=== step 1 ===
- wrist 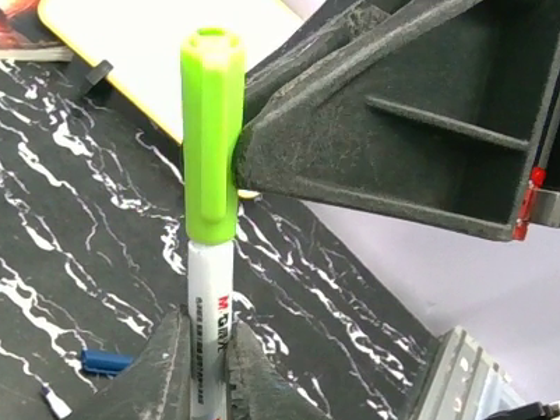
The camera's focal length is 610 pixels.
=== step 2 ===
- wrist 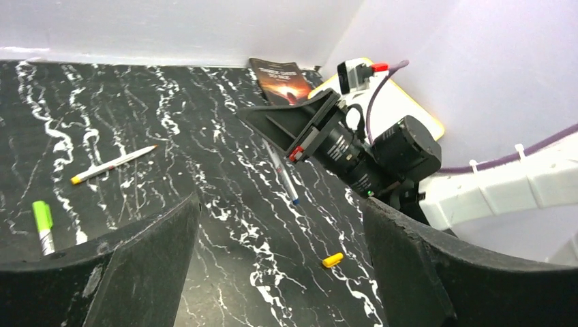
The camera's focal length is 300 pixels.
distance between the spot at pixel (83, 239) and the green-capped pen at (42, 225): 46 mm
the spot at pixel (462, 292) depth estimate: 65 mm
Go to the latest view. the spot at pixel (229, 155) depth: 558 mm
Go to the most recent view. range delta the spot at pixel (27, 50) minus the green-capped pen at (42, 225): 158 mm
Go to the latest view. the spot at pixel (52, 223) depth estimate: 358 mm
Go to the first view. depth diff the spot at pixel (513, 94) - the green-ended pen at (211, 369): 27 mm
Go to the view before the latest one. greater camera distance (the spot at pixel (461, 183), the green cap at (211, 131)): The spot at pixel (461, 183)
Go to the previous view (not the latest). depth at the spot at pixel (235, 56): 112 mm
